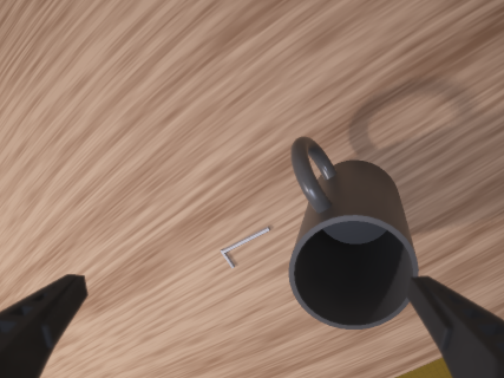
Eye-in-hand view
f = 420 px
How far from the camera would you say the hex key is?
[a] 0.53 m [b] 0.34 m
b

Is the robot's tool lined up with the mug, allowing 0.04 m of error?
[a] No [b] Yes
a

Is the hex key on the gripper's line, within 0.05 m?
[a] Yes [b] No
b

